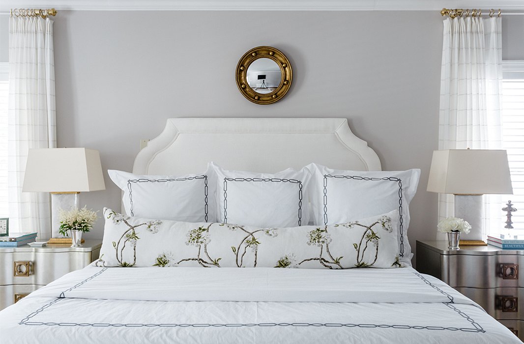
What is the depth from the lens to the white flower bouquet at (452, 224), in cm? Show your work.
Opposite edges: (437, 225), (471, 226)
True span across the view ≈ 22.1 cm
Span in the image = √((471 − 437)² + (226 − 225)²) = 34 px
Focal length ≈ 420 px
Distance from the camera = focal length × true span / span in the image = 420 × 22.1 / 34 = 273.0 cm
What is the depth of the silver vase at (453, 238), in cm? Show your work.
Opposite edges: (453, 230), (453, 250)
True span across the view ≈ 12.9 cm
Span in the image = 250 − 230 = 20 px
Distance from the camera = focal length × true span / span in the image = 420 × 12.9 / 20 = 270.9 cm
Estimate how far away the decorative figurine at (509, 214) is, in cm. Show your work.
Opposite edges: (508, 200), (512, 228)
True span across the view ≈ 19.9 cm
Span in the image = √((512 − 508)² + (228 − 200)²) = 28 px
Distance from the camera = focal length × true span / span in the image = 420 × 19.9 / 28 = 298.5 cm
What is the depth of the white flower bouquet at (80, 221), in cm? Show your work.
Opposite edges: (59, 224), (97, 217)
True span across the view ≈ 26.1 cm
Span in the image = √((97 − 59)² + (224 − 217)²) = 39 px
Distance from the camera = focal length × true span / span in the image = 420 × 26.1 / 39 = 281.1 cm
